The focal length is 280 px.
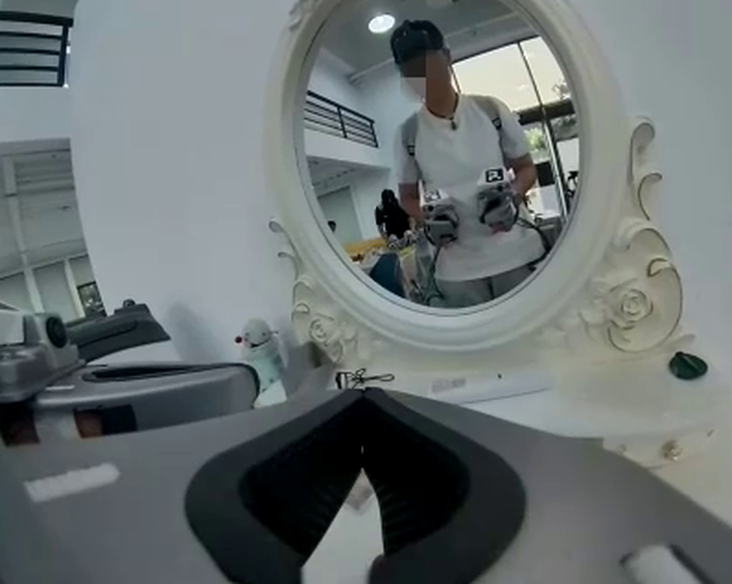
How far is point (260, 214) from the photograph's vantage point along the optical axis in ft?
1.773

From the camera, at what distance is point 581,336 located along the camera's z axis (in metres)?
0.344

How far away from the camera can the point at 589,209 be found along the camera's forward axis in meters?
0.287

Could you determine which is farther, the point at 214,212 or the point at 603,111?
the point at 214,212

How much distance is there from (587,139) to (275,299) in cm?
62.5

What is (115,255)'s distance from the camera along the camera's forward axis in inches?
43.94

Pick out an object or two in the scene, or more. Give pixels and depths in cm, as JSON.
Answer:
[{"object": "tube", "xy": [487, 384], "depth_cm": 37.5}]

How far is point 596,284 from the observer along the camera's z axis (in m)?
0.311

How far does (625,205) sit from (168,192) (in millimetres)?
1029

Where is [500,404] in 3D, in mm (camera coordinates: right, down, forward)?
(183, 158, 355)

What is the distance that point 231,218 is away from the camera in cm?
59.1

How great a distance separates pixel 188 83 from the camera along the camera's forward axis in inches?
20.56

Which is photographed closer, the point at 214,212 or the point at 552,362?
the point at 552,362

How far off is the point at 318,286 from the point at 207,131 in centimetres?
46.3

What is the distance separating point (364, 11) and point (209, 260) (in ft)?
2.205

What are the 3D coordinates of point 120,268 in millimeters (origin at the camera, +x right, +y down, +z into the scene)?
(-1207, -84, 1115)

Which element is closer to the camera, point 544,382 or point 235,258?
point 544,382

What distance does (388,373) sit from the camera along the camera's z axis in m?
0.507
